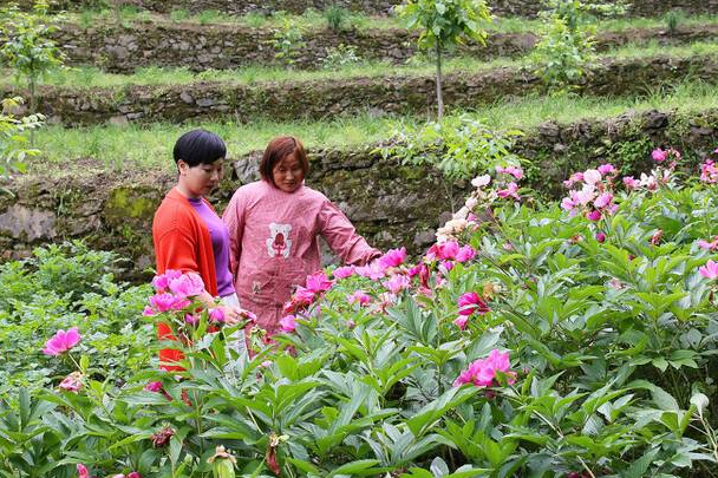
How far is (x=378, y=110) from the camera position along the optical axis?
28.1 feet

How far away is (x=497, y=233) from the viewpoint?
225 centimetres

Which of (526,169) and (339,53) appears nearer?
(526,169)

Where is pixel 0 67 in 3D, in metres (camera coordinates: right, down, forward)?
(-4.97, -2.39, 9.52)

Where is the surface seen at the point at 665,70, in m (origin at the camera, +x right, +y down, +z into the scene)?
(4.03, -2.24, 9.00)

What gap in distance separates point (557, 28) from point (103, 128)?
18.6ft

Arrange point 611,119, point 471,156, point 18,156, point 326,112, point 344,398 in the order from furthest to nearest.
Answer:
1. point 326,112
2. point 611,119
3. point 471,156
4. point 18,156
5. point 344,398

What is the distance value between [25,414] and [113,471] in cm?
21

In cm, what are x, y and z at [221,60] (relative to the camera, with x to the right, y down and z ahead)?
(-217, -284, 1082)

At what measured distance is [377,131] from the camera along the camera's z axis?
7.09 metres

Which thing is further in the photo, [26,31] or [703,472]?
[26,31]

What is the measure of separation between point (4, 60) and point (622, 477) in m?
10.3

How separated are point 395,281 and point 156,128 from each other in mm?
6715

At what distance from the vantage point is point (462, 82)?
29.0 ft

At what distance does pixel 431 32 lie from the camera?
253 inches

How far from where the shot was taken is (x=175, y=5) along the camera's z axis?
12.6 metres

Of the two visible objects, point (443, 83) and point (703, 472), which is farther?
point (443, 83)

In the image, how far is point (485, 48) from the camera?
11.3m

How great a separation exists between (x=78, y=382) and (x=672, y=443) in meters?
1.17

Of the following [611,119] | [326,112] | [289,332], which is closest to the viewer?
[289,332]

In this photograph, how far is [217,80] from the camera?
8.92 m

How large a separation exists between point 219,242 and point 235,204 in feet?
0.91

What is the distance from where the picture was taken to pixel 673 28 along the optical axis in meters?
12.3
